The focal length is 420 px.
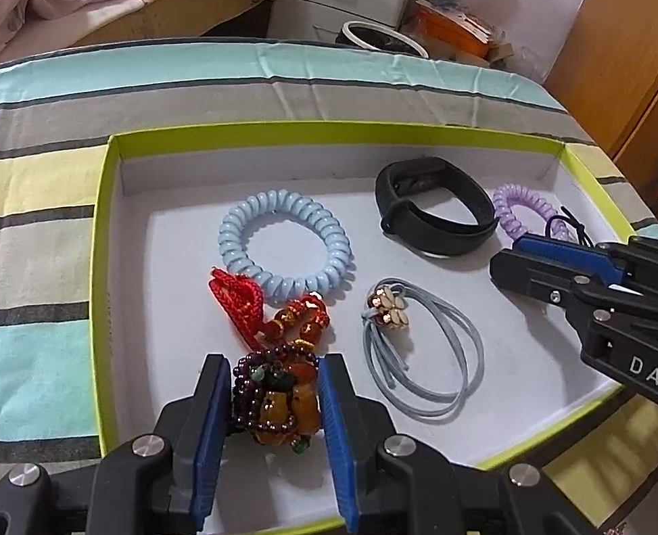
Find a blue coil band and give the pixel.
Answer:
(286,242)

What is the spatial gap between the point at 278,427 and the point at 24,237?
0.132 metres

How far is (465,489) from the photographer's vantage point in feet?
0.241

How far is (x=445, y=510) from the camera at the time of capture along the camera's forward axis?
0.204 ft

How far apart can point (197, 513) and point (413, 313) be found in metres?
0.122

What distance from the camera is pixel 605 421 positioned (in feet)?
0.537

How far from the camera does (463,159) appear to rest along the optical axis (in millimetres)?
229

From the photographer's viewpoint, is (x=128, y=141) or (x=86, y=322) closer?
(x=86, y=322)

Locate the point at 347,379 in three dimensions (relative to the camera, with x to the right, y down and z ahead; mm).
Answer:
(5, 30, 108)

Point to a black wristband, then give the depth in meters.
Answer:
(434, 218), 0.181 meters

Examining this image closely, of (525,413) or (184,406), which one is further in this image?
(525,413)

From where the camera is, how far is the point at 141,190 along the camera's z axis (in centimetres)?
16.7

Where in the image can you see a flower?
[418,347]

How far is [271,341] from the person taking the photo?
13.8 centimetres

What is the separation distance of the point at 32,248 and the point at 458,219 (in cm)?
20.6

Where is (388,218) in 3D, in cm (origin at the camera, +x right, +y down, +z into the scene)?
(2.7, -2.2, 18.7)

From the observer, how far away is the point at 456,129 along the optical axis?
0.215 m

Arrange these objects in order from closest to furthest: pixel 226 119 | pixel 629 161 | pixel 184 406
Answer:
1. pixel 184 406
2. pixel 226 119
3. pixel 629 161

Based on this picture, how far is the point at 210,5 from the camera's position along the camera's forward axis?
0.851 m

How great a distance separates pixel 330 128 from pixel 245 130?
0.040 meters
